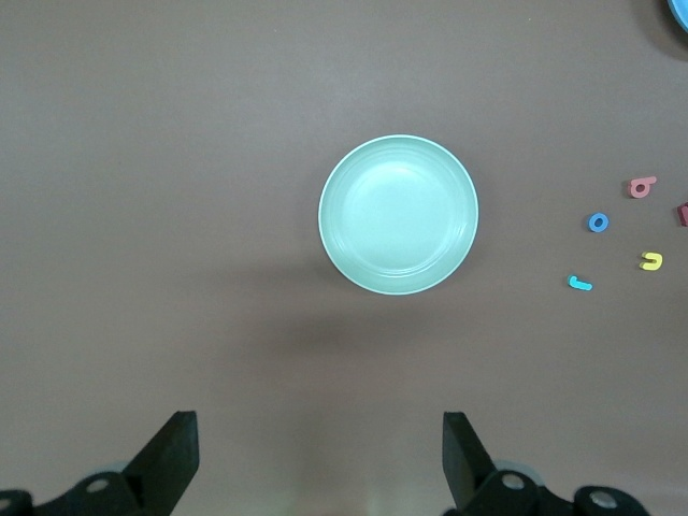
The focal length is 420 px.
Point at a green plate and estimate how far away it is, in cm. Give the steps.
Pixel: (398, 217)
Endpoints: (398, 135), (398, 294)
Size in pixels = 294 - 135 = 159 px
True size ≈ 19.5 cm
Distance = focal length · true size / size in pixels = 420 · 19.5 / 159 = 51.5 cm
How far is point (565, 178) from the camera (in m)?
0.532
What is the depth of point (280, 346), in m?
0.576
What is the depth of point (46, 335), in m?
0.569
